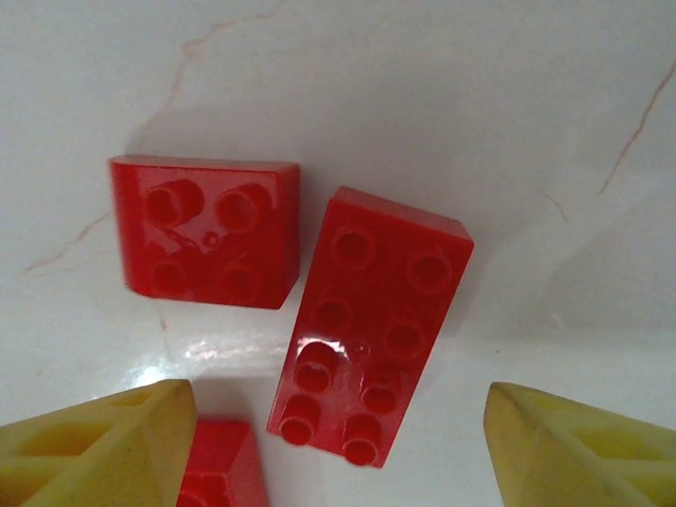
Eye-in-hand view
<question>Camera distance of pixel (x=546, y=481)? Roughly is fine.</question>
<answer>Approx. 3 inches.</answer>
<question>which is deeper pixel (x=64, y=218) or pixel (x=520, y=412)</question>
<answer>Pixel (x=64, y=218).</answer>
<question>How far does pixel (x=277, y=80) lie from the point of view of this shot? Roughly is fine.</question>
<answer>Approx. 4 inches.</answer>
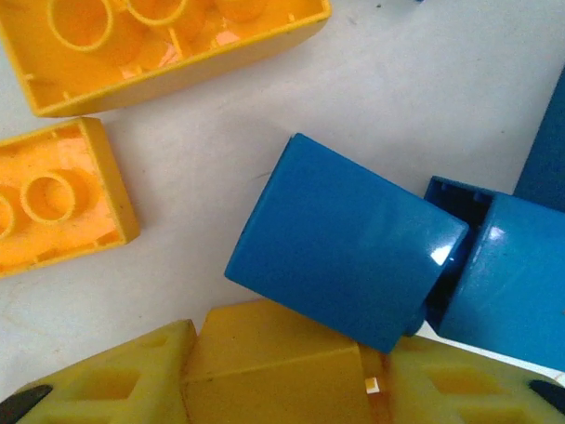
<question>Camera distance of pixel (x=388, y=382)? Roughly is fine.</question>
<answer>Approx. 3 inches.</answer>
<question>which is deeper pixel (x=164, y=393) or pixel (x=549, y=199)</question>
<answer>Pixel (x=549, y=199).</answer>
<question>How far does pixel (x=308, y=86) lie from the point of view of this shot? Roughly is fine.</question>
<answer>Approx. 4 inches.</answer>
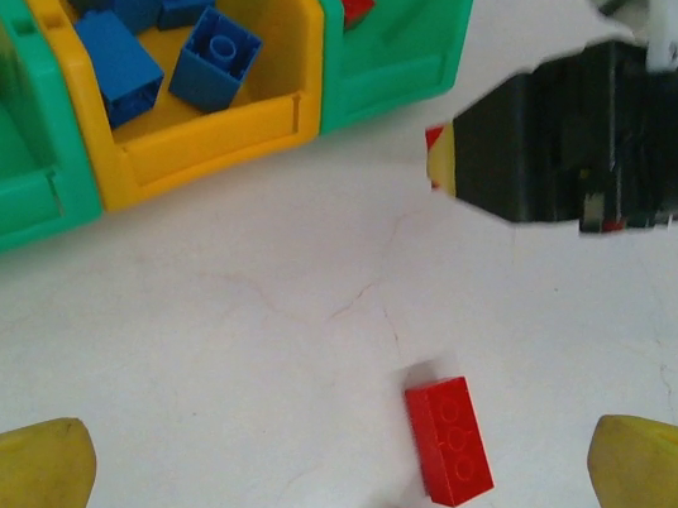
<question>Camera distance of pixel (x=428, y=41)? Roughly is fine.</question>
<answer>Approx. 13 inches.</answer>
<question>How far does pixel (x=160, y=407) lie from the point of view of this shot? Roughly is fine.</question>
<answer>Approx. 9 inches.</answer>
